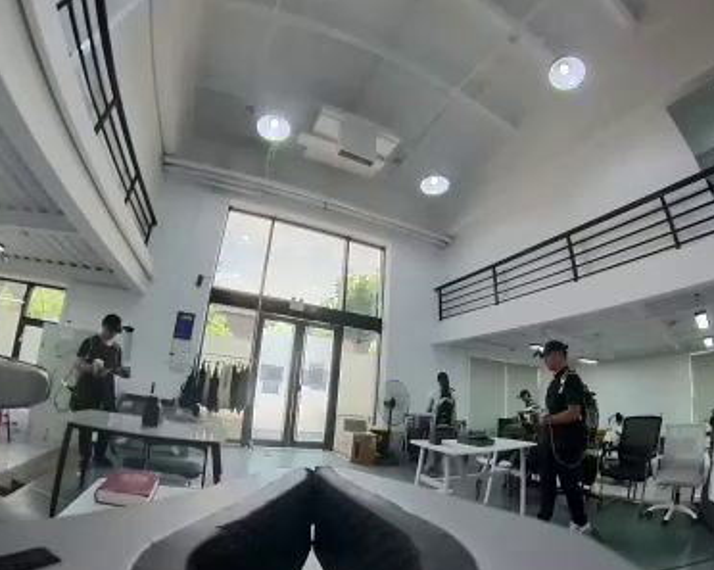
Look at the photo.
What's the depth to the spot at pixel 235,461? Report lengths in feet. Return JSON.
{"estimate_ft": 11.4}
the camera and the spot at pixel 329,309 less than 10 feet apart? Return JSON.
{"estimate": false}
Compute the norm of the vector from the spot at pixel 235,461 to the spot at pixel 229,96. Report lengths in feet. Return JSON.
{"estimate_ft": 19.9}
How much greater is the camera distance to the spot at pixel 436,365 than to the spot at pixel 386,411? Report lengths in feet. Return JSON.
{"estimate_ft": 4.3}
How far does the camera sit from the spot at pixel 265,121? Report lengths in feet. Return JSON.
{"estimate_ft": 14.1}
